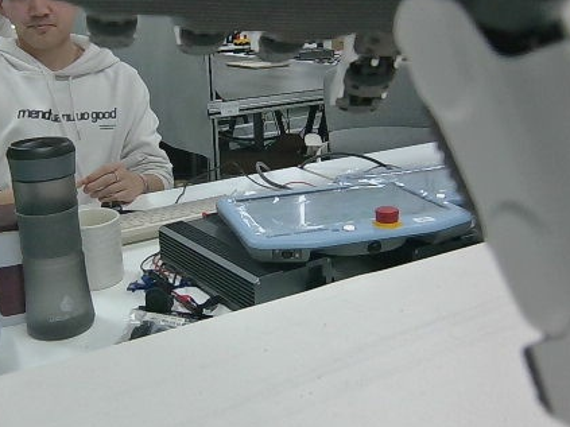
Of the statements the pale hoodie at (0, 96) is nearer or the dark bottle at (61, 311) is nearer, regarding closeness to the lens, which one is an error?
the pale hoodie is nearer
Suppose a depth sensor read the dark bottle at (61, 311) as exactly as far away as the pale hoodie, and the reading for the pale hoodie was accurate. Was the reading for the dark bottle at (61, 311) too low or too high?
too high
In an upside-down mirrored copy of this picture, flipped only top to bottom, which half holds the dark bottle at (61, 311): right or left?
left
